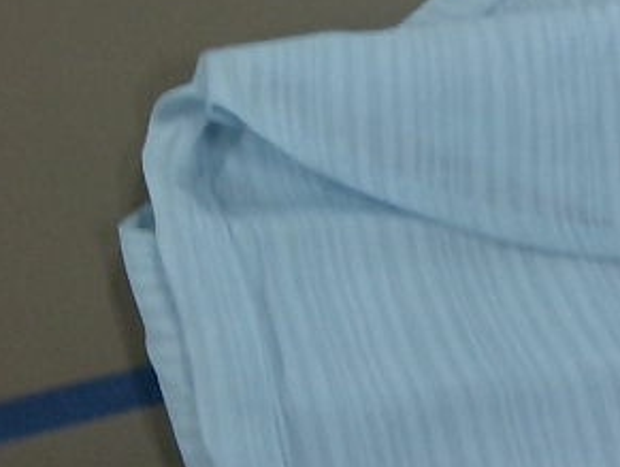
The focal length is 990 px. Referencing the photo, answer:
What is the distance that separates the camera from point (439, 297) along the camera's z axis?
9.79 inches

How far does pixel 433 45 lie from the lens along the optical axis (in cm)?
26.4

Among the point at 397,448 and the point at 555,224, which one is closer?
the point at 397,448

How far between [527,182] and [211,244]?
0.271 feet

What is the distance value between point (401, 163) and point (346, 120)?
0.060ft

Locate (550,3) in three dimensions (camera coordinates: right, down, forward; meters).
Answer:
(0.070, -0.067, 0.280)

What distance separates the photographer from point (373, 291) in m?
0.25

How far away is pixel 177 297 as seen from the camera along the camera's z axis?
0.25 metres

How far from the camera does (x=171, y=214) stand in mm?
255

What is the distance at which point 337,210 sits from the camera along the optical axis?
257 mm

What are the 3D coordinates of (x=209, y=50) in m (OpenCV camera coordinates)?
(-0.028, -0.051, 0.277)

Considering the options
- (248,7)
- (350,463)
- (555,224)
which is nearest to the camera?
(350,463)

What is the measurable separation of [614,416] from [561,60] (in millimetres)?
95

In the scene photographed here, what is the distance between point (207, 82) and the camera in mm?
261

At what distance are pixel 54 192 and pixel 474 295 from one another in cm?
11.2

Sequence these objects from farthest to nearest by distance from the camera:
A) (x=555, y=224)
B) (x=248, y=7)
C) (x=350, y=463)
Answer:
(x=248, y=7) → (x=555, y=224) → (x=350, y=463)

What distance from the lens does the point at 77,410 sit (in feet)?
0.80

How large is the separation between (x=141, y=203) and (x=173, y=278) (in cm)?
2.5

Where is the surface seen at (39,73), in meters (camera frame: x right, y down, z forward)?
(-0.074, -0.044, 0.275)

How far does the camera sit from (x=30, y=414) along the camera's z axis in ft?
0.80

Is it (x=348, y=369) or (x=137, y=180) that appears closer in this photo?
(x=348, y=369)

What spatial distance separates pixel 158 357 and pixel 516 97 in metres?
0.11
